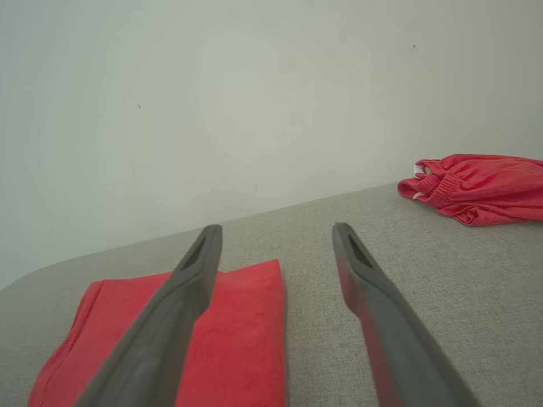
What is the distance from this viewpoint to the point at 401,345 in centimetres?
5.9

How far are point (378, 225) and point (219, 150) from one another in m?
0.436

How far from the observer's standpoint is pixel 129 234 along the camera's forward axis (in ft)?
2.549

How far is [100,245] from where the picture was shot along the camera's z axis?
2.610 ft

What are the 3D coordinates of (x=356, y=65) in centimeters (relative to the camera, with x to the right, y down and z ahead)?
(17.3, -27.9, 57.3)

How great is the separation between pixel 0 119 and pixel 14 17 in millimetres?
235

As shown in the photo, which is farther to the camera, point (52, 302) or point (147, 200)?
point (147, 200)

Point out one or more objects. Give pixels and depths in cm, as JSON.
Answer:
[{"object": "red slab", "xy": [242, 333], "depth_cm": 21.7}]

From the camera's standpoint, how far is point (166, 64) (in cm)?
61.0

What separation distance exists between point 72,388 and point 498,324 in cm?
32.5

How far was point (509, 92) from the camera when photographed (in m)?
0.554

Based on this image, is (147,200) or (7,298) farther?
(147,200)

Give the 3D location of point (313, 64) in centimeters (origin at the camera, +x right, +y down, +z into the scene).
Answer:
(8.6, -28.2, 58.0)

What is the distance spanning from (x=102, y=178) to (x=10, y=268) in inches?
19.41

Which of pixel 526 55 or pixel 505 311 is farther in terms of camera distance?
pixel 526 55

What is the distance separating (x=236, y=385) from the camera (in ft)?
0.611

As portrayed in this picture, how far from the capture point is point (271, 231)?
0.419 metres

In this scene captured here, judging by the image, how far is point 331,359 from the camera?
20.3cm
